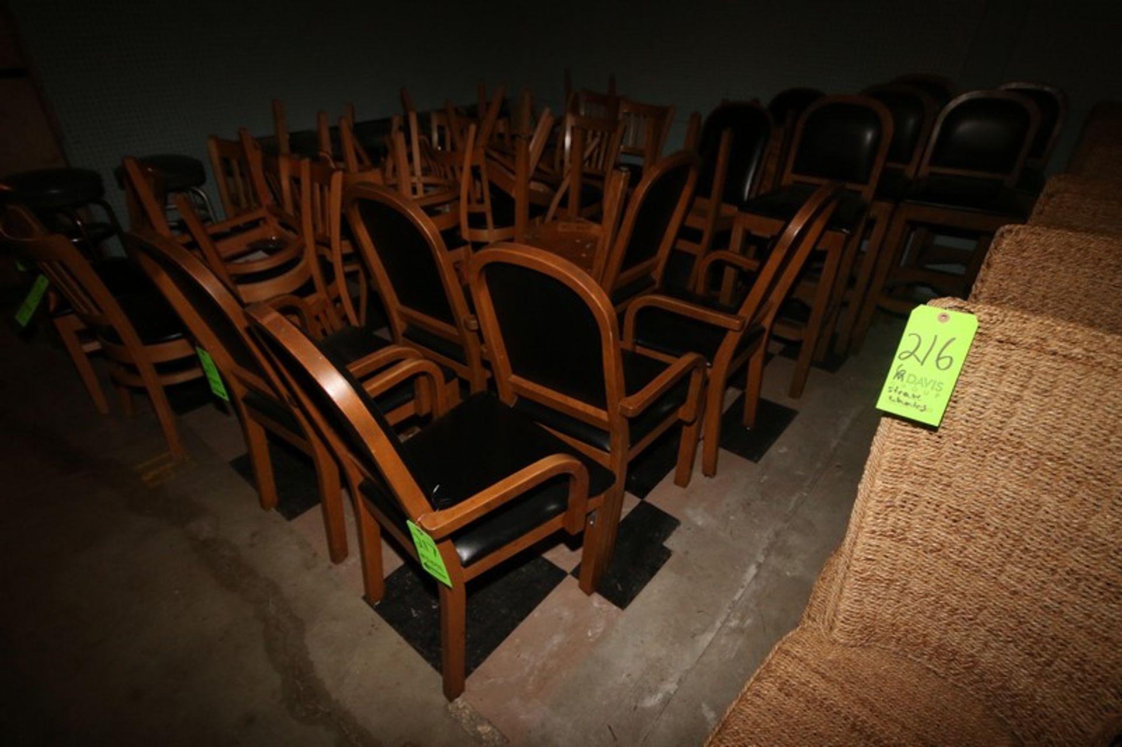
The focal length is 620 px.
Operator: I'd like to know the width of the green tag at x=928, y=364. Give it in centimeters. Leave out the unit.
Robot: 8.0
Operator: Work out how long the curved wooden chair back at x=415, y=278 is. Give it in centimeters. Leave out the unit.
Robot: 60.8
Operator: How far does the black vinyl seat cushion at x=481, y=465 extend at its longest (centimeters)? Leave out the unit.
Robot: 52.1
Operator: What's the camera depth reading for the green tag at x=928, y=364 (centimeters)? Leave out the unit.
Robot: 75.2
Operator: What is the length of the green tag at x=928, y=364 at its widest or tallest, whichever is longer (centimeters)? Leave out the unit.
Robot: 14.0
